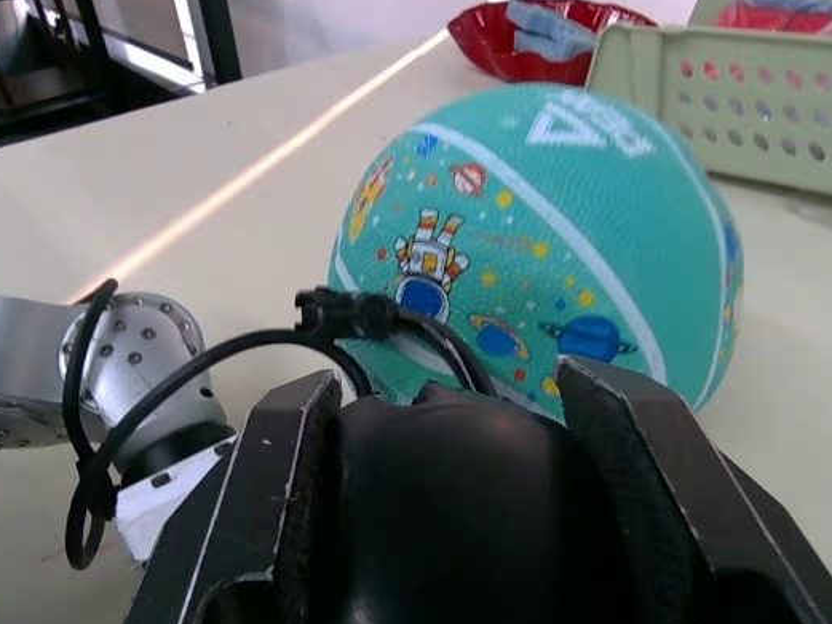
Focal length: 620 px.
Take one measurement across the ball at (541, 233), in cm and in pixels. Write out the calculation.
Actual size ~ 15.5 cm
Opposite edges: (395, 140), (730, 354)
Size in pixels = sqrt((730 - 395)**2 + (354 - 140)**2) = 398 px
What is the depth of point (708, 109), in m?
0.477
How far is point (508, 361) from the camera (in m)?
0.215
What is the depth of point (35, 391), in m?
0.243
